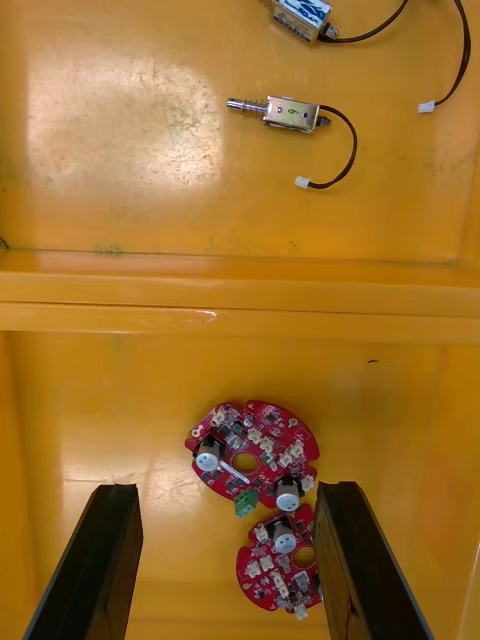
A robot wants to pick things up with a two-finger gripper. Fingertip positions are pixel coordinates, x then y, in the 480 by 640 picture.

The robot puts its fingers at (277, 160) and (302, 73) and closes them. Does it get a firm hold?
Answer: Yes

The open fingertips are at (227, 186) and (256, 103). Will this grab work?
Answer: No

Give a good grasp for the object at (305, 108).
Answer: [[264, 145], [278, 80]]

